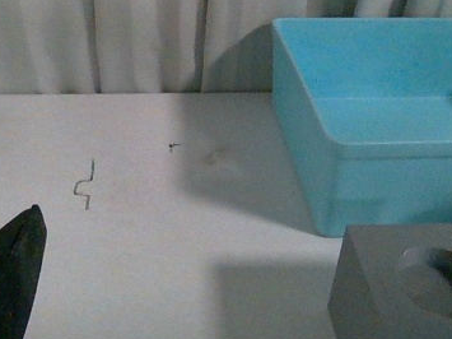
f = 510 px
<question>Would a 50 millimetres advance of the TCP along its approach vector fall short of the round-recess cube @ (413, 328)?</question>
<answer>yes</answer>
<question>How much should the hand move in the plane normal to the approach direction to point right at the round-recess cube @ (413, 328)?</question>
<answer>102 millimetres right / 154 millimetres down</answer>
